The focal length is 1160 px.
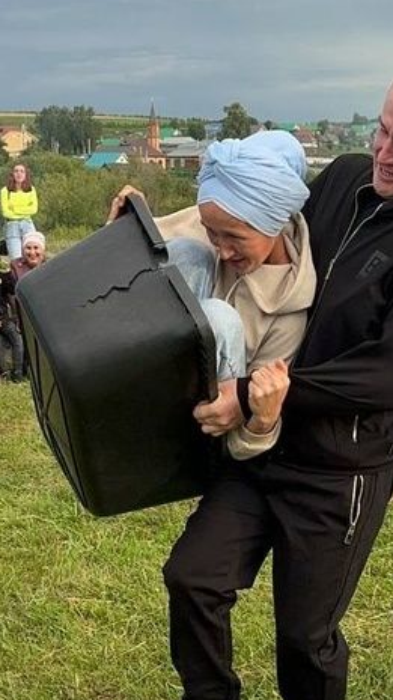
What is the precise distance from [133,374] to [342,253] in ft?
1.94

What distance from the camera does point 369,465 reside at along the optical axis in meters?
2.72

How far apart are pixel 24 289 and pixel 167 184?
27.1 meters

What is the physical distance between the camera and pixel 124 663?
396cm

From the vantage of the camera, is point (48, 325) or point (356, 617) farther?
point (356, 617)

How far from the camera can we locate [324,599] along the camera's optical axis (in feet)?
9.18

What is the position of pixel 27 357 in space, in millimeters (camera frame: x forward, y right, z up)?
(2773, -398, -19)

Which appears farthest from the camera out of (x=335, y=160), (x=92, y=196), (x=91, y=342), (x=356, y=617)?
(x=92, y=196)

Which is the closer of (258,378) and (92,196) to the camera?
(258,378)

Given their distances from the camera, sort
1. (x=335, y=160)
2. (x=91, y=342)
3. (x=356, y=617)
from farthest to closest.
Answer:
(x=356, y=617)
(x=335, y=160)
(x=91, y=342)

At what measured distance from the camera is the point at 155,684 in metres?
3.80

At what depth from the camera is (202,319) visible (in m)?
2.38

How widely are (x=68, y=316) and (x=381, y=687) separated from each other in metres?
1.98

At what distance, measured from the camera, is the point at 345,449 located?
267 cm

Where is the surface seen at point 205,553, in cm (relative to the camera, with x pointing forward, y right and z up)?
(281, 2, -50)

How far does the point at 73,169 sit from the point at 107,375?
34.7 metres

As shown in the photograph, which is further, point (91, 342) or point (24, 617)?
point (24, 617)

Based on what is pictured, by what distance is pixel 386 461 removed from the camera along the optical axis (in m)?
2.76

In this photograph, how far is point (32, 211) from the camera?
1253 cm

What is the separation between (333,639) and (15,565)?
7.78 feet

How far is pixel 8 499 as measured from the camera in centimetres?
609

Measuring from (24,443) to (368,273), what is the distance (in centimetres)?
519

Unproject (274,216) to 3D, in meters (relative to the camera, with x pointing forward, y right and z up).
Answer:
(2.47, 0.17, 0.28)
